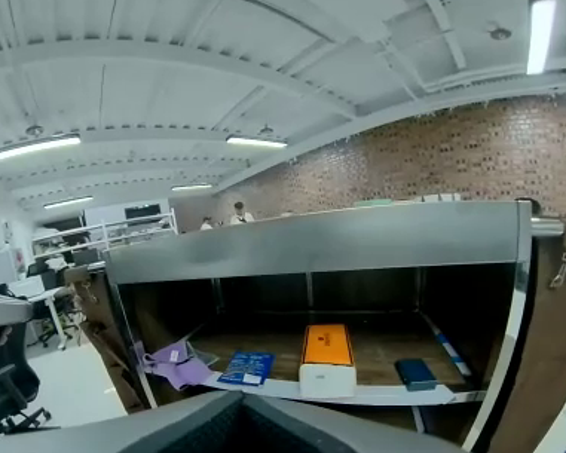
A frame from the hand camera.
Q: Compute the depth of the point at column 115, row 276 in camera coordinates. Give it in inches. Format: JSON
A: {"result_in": 15.4}
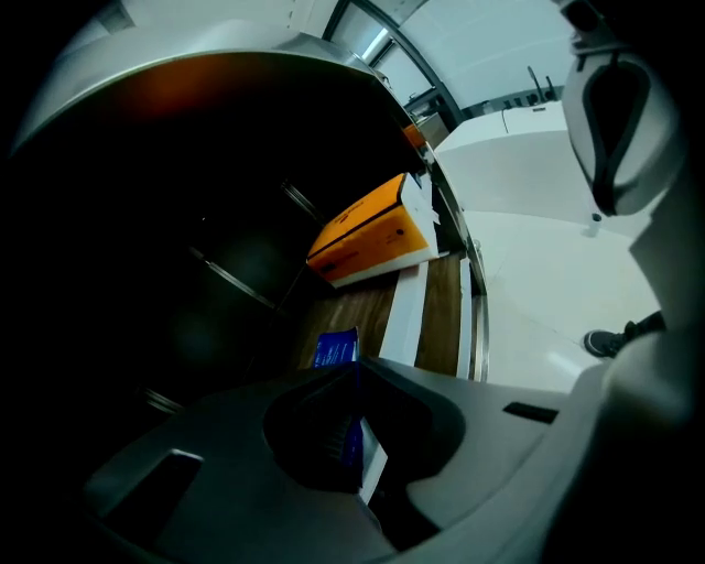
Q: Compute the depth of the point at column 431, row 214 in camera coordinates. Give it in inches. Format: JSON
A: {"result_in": 7.0}
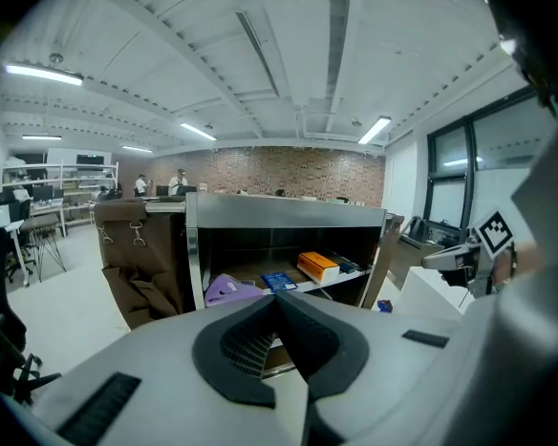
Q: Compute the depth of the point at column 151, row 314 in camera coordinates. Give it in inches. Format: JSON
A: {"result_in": 12.7}
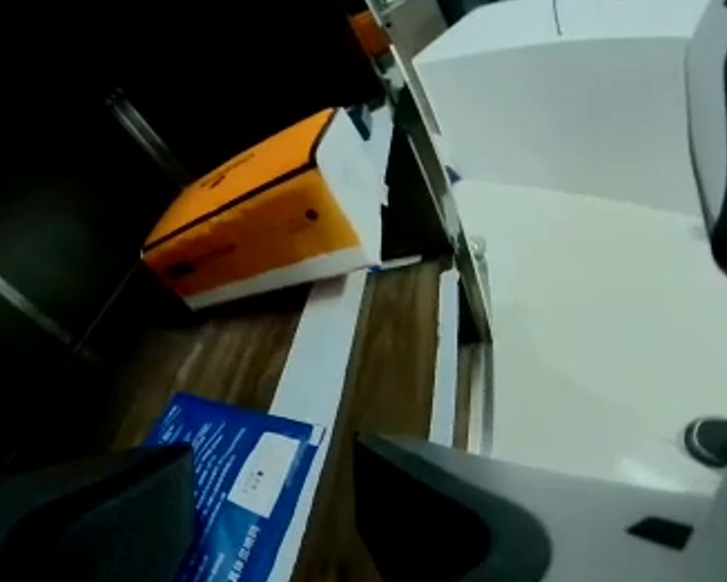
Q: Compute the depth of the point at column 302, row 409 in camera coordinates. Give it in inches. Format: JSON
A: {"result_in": 6.2}
